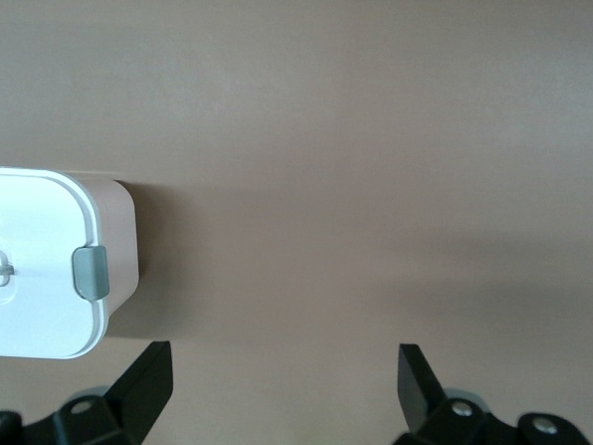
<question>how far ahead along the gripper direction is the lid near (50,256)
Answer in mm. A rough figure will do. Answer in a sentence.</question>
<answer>To be level with the lid near (50,256), the gripper must still advance 286 millimeters.</answer>
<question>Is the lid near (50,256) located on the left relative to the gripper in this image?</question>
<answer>yes</answer>
